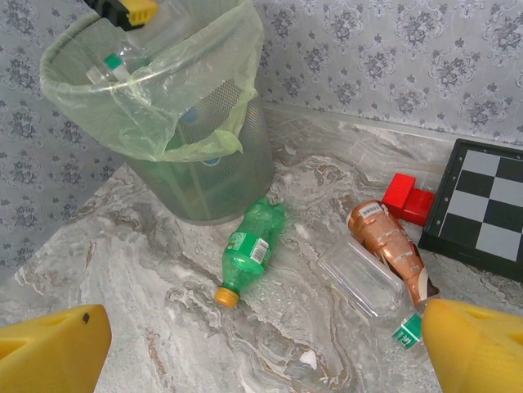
(1) I need to center on the checkerboard at [483, 212]. Shift left or right?
(a) right
(b) left
Solution: a
(2) In which direction and by how much should the end effector translate sideways to align with the bin at [204, 180]?
(a) left 8 cm
(b) right 8 cm
Solution: a
(3) Measure the sideways offset of the orange-brown bottle at [392, 246] from the jaws.
(a) right 16 cm
(b) left 16 cm
Solution: a
(4) I'd like the distance from the camera to the green bottle at [254, 247].
(a) 81 cm
(b) 42 cm
Solution: b
(5) Are my fingertips within 80 cm of the red block at [407, 196]?
(a) No
(b) Yes
Solution: b
(6) How much does the wrist need to advance for the fingertips to be even with the checkerboard at [483, 212]?
(a) 28 cm
(b) 14 cm
Solution: a
